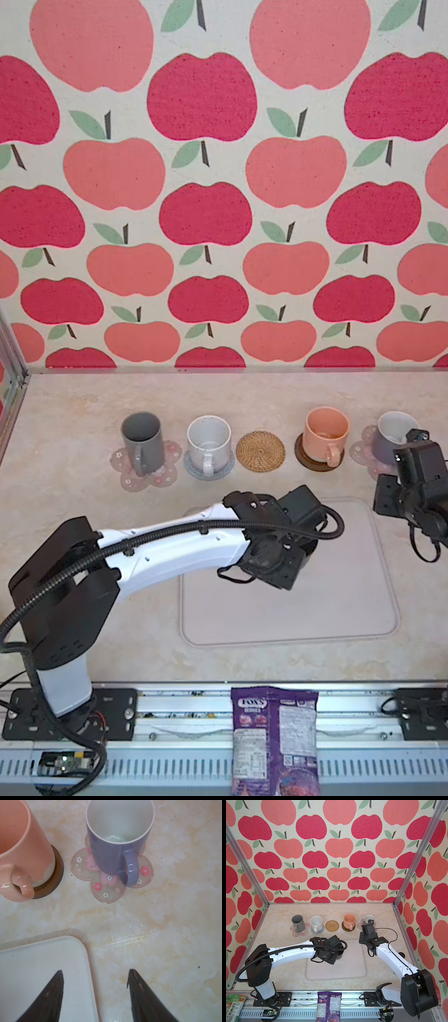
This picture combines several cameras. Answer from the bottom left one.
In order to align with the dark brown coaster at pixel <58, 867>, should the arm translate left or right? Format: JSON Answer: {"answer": "left"}
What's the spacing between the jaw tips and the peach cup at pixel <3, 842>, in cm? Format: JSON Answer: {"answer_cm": 23.5}
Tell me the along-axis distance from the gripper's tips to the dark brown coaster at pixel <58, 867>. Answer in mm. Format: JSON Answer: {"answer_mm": 177}
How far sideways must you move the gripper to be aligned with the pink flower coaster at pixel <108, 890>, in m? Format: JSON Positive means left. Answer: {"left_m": -0.024}
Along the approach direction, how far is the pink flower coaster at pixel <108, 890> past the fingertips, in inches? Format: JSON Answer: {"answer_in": 6.1}
